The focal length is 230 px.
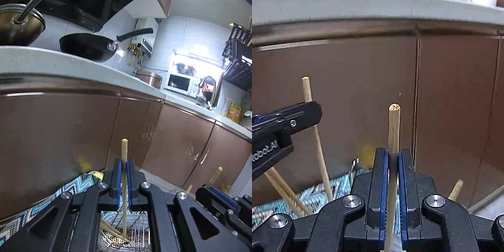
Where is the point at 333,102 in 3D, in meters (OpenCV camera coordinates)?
(-0.077, -0.039, 0.397)

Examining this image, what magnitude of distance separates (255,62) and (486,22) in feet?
1.675

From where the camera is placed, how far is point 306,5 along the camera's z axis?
305 mm

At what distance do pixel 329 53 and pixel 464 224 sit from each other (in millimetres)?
344

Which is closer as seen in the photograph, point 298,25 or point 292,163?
point 298,25

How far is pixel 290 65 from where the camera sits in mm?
336

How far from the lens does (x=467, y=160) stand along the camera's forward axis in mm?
678

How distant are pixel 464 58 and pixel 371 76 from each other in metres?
0.246

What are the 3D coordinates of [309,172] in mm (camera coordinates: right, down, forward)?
(-130, 90, 426)

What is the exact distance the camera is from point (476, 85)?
56.6 cm

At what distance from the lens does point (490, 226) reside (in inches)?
2.73

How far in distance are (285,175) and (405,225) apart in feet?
1.236

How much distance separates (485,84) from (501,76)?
8.4 cm

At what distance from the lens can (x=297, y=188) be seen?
0.425m

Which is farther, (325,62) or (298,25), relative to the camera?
(325,62)

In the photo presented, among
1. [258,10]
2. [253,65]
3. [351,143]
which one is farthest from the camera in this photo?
[351,143]

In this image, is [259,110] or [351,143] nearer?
[259,110]

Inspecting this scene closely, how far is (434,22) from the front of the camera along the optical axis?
42.8cm

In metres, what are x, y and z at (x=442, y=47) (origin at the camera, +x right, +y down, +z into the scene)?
(0.137, -0.165, 0.463)

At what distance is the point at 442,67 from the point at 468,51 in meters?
0.092

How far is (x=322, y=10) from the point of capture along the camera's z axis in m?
0.319

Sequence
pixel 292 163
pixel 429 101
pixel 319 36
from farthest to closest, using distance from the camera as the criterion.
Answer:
pixel 429 101 > pixel 292 163 > pixel 319 36

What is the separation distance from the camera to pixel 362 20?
361 mm
